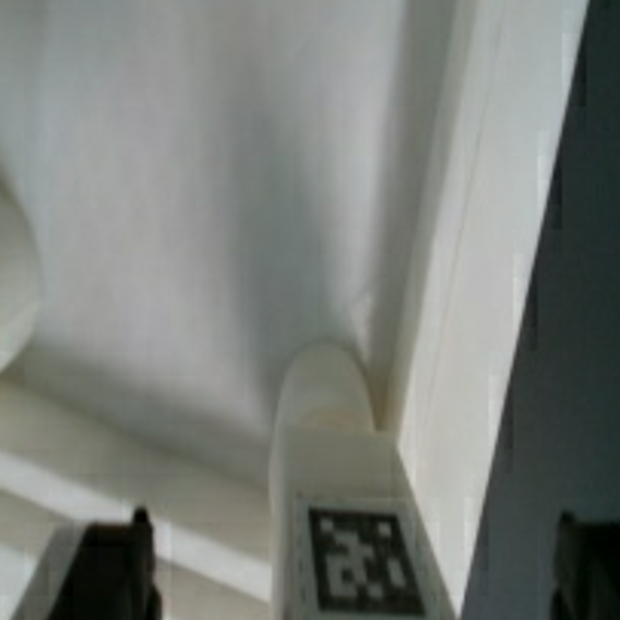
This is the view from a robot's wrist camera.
Going by depth from the camera, is the white panel @ (221, 236) the nearer one relative to the tagged leg @ (349, 526)?
=> No
For this image, determine the depth of the spot at (145, 4). Tell me briefly.
=> Maybe 0.149 m.
Work out which of the spot at (352, 218) and the spot at (514, 47) is closer to the camera. Answer in a sentence.
=> I'd say the spot at (514, 47).
I'd like the distance from the camera to the spot at (523, 551). Answer in a sentence.
=> I'd say 0.172 m.
